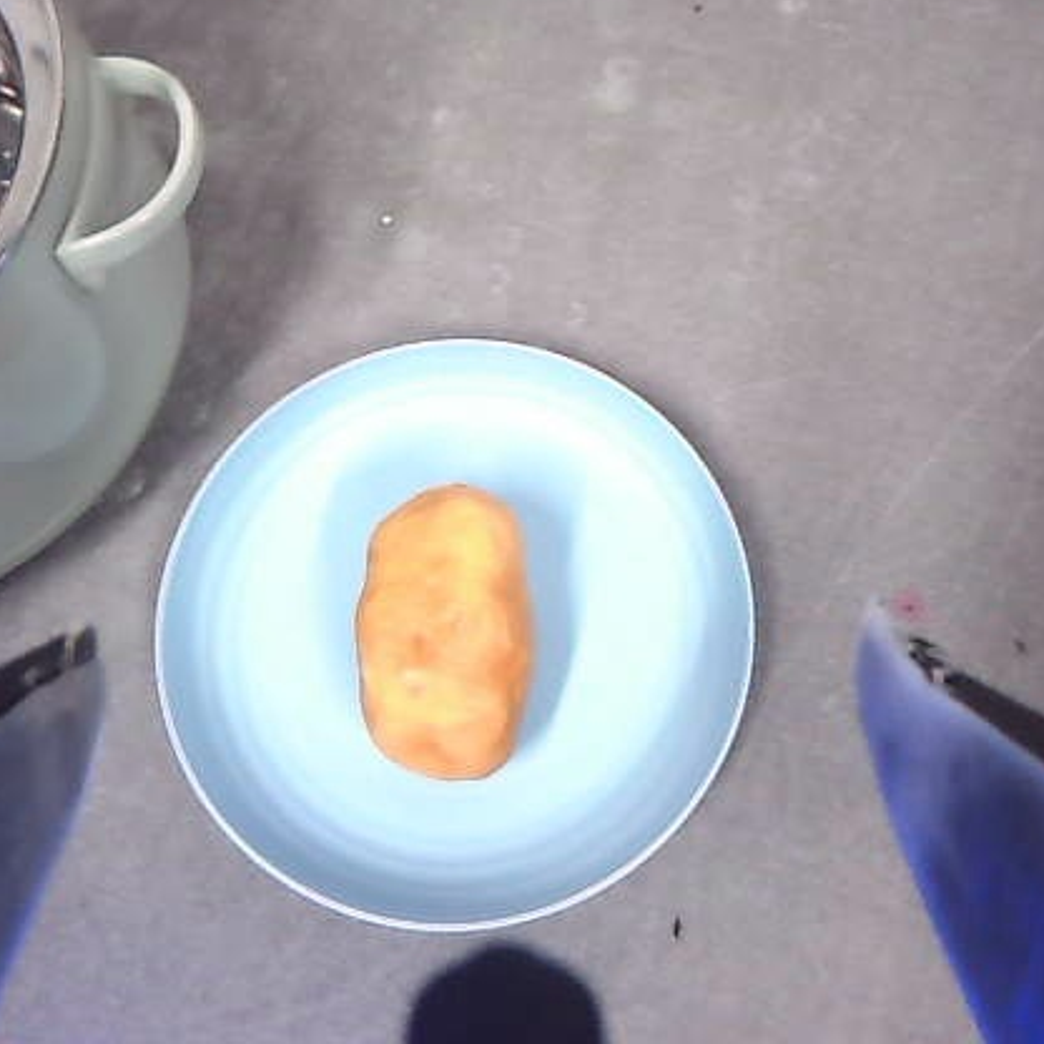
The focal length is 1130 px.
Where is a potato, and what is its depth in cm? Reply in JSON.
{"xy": [447, 628], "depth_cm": 34.3}
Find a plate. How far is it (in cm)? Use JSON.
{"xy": [668, 596], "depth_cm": 39.5}
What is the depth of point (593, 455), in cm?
41.4
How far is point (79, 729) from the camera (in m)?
0.11
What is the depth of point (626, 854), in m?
0.35
